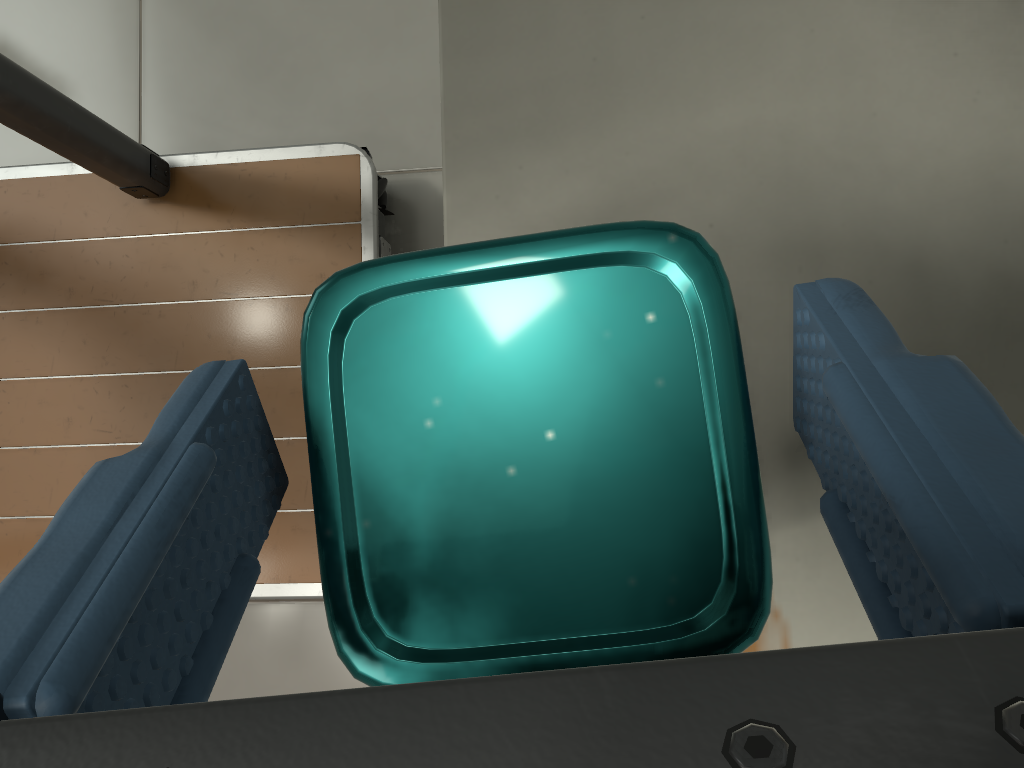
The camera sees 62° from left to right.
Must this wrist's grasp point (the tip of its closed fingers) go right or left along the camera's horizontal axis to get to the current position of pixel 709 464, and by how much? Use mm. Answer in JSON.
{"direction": "right", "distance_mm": 31}

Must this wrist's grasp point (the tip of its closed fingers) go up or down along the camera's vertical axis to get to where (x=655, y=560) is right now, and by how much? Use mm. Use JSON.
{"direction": "down", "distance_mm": 28}

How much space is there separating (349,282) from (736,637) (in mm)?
88

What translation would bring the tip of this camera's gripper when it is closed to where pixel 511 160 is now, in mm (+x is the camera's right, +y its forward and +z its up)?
(-2, 116, 72)

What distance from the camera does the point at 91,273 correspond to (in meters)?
1.115

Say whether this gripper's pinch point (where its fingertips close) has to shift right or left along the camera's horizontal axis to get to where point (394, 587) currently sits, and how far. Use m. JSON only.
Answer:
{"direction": "left", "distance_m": 0.022}

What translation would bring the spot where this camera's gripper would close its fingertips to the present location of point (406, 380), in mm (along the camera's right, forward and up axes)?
(-20, -5, 2)

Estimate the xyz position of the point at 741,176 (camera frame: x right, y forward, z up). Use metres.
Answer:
(0.070, 0.261, 0.063)

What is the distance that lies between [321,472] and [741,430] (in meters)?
0.072

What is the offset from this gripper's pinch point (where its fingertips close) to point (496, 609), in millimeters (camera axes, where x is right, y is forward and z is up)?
(-4, -10, -37)

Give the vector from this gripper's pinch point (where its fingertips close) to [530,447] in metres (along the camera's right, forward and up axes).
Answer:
(0.001, -0.009, -0.010)

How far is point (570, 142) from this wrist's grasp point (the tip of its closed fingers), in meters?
0.139

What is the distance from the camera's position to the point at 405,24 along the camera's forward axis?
1242 mm

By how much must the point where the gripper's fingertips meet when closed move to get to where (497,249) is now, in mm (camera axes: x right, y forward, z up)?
(-4, -6, 24)

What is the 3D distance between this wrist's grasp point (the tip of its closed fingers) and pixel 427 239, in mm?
1087

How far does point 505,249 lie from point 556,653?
6.9 centimetres

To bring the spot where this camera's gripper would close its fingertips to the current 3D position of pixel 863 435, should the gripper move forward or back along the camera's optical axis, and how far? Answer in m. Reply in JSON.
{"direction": "back", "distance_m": 0.049}

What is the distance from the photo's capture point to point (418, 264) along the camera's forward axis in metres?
0.149

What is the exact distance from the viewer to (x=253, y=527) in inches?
5.74

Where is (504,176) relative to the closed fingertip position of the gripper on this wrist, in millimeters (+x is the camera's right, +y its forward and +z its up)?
(-4, 116, 67)
